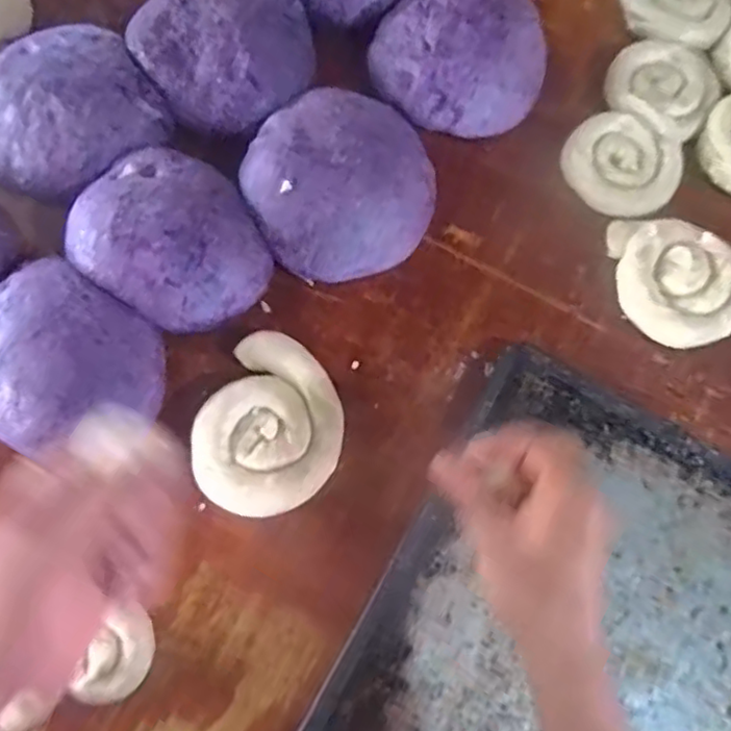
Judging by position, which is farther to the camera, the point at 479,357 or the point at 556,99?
the point at 556,99

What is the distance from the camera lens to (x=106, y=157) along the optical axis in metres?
0.552

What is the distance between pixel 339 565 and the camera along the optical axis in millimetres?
490

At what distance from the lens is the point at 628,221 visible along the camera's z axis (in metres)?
0.585

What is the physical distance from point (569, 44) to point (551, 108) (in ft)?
0.263

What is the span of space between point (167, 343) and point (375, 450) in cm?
18.4

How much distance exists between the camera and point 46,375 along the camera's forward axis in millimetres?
469

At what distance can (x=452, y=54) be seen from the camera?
1.907ft

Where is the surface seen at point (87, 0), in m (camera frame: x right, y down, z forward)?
(-0.271, -0.356, 0.651)

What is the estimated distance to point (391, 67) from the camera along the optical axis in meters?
0.599

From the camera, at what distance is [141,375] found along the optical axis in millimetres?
498

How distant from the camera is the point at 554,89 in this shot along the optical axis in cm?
66.3

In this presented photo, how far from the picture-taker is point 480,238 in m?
0.593

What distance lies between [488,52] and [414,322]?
24.0cm

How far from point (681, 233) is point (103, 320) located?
0.464 meters

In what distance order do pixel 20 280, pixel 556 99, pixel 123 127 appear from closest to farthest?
pixel 20 280 → pixel 123 127 → pixel 556 99

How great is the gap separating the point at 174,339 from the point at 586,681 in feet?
1.213

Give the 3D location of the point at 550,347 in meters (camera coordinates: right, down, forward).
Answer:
(0.150, -0.015, 0.555)

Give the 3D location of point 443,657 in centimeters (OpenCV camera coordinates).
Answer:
(5.4, 20.4, 47.1)

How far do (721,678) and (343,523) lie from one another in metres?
0.286

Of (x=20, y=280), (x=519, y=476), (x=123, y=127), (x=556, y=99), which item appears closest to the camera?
(x=519, y=476)

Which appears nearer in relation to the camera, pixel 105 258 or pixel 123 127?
pixel 105 258
